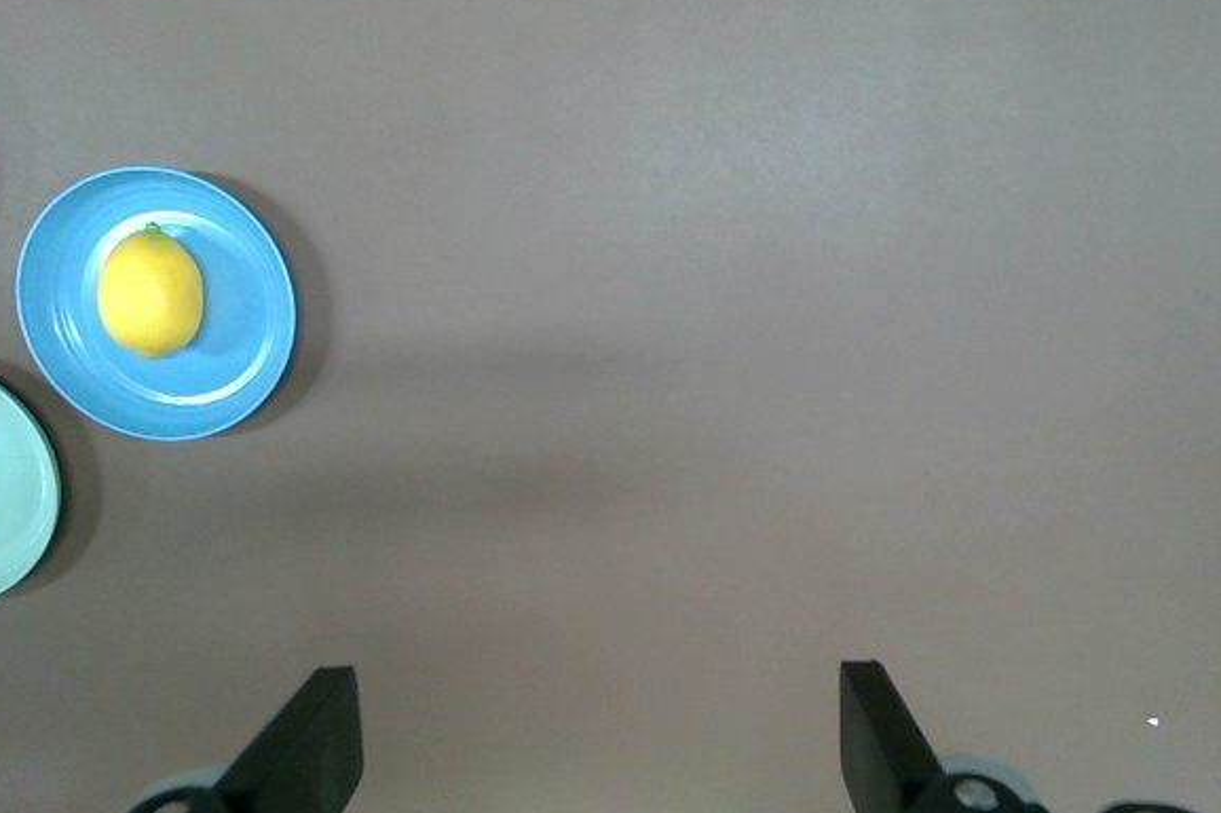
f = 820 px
<question>Which should you avoid if you want the smaller object, the lemon or the blue plate seen at x=182, y=395?</question>
<answer>the blue plate</answer>
<question>If your backpack had only a little room left, which would be harder to squeeze in: the blue plate seen at x=182, y=395 or the lemon?</question>
<answer>the blue plate</answer>
<question>With the camera turning rightward, would whatever is at the centre of the current view leave the shot later or earlier than the lemon?</question>
<answer>later</answer>
